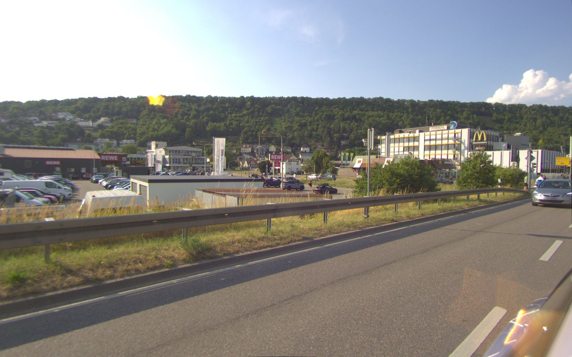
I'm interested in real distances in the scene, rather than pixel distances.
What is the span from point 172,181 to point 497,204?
19365 mm

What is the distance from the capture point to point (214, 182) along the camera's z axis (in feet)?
70.7

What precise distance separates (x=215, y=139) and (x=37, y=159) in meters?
64.0

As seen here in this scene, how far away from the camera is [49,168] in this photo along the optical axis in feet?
237

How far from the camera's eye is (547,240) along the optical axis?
690cm

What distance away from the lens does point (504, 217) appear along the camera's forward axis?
10771 millimetres

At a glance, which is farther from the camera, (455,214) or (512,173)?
(512,173)

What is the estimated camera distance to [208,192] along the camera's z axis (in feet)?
51.6

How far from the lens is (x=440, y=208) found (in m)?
12.1

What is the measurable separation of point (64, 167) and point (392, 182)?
274 feet

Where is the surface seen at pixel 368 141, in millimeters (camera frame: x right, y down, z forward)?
(2709, -1003, 9269)

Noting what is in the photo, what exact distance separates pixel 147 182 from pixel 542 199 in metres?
23.0

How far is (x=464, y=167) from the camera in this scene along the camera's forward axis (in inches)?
1200

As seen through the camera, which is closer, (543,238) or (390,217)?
(543,238)

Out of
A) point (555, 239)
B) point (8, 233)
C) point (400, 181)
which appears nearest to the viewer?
point (8, 233)

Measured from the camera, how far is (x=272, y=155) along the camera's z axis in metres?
76.5

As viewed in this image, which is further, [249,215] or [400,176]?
[400,176]

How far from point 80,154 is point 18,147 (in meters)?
16.5

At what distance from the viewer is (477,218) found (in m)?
10.4

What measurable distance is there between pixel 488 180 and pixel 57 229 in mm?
33670

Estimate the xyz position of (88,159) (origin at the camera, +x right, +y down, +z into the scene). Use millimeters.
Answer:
(-50352, -4025, 76887)

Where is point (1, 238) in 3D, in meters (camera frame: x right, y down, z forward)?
(-3.40, 0.74, 3.59)

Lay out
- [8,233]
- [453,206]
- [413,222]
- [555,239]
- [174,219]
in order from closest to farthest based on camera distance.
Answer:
[8,233] → [174,219] → [555,239] → [413,222] → [453,206]
